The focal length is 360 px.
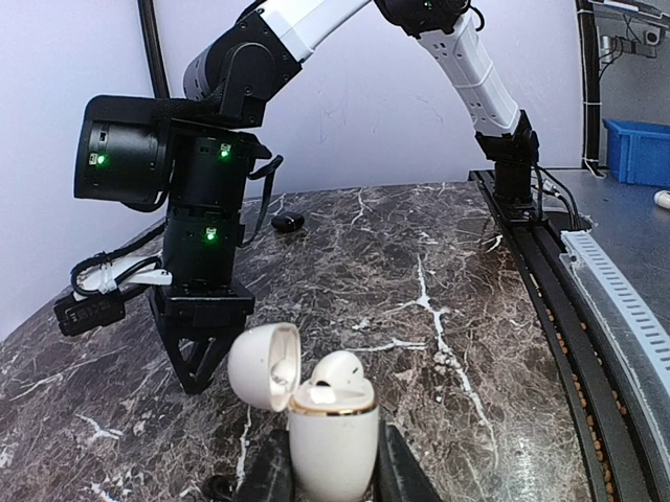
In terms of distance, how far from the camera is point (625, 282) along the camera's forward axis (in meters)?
0.297

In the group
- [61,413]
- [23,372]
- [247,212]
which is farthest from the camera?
[247,212]

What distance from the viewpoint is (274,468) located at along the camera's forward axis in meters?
0.072

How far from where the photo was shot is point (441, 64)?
379 mm

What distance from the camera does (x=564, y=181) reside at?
1.952 ft

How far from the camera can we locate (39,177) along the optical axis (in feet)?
1.633

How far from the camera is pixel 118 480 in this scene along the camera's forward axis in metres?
0.198

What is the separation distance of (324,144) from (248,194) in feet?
0.775

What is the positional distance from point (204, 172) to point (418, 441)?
0.752ft

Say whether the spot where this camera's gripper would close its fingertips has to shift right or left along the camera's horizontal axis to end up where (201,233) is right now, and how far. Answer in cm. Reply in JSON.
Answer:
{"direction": "left", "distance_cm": 8.8}

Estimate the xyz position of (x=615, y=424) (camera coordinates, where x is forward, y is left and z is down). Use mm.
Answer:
(173, -201, 119)

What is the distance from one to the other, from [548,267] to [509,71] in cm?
49.2

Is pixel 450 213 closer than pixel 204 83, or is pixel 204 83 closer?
pixel 204 83

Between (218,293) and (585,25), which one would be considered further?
(585,25)

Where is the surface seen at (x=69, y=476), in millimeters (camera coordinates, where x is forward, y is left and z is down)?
(196, 205, 179)

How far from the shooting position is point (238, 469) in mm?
209

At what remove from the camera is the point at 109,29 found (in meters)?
0.618

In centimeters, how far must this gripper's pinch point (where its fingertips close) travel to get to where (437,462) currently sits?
14.4

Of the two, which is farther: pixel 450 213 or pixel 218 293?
pixel 450 213

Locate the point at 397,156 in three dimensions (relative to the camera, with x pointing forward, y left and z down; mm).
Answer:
(770, -157, -214)

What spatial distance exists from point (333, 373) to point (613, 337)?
0.293 m

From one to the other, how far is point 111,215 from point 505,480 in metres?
0.800

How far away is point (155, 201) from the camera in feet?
0.722

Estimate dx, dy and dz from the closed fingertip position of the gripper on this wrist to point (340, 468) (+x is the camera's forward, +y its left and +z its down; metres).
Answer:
(-0.023, -0.001, -0.006)

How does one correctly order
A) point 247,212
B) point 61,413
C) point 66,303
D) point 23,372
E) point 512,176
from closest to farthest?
point 66,303, point 61,413, point 23,372, point 512,176, point 247,212

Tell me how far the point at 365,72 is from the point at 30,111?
680mm

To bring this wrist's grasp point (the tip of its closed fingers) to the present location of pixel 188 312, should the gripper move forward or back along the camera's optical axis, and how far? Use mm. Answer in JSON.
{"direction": "forward", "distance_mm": 128}
